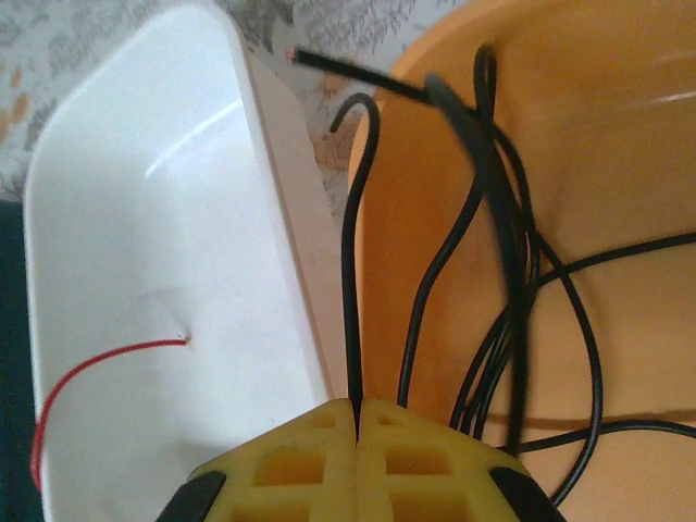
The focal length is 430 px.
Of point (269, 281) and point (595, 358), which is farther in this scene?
point (269, 281)

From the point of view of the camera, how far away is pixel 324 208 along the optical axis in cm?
19.7

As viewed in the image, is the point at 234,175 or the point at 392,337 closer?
the point at 392,337

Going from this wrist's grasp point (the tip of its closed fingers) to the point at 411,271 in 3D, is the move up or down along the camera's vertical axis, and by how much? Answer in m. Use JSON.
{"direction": "up", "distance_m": 0.032}

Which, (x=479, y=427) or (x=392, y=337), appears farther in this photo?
(x=479, y=427)

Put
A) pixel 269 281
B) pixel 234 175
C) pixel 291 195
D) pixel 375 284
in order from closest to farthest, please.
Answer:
pixel 375 284 < pixel 291 195 < pixel 269 281 < pixel 234 175

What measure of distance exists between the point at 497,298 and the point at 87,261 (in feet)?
0.731

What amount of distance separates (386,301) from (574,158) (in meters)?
0.090

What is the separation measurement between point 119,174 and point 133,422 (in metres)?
0.149

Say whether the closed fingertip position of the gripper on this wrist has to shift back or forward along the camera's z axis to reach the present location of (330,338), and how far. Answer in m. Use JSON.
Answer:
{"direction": "forward", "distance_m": 0.048}

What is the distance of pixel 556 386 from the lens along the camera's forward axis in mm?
153

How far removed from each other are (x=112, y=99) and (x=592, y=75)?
232 millimetres

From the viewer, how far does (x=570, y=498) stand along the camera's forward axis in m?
0.147

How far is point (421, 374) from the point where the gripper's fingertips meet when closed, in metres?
0.068

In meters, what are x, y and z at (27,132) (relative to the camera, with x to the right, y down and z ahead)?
(-0.295, -0.117, 0.382)

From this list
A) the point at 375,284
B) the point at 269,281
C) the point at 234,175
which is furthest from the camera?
the point at 234,175

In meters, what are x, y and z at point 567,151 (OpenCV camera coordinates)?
(0.081, -0.041, 0.159)

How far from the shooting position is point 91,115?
235 mm

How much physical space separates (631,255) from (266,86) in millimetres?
153

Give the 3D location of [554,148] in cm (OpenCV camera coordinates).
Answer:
(7.7, -4.3, 16.1)

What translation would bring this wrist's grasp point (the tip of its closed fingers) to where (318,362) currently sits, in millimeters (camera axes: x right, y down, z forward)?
(-11, -5, 36)

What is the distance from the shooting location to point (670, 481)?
0.134m

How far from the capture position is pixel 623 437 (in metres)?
0.141

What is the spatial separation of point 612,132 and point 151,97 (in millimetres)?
226

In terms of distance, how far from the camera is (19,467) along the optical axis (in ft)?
0.730

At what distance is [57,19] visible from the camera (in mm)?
379

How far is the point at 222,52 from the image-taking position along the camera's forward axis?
0.204 metres
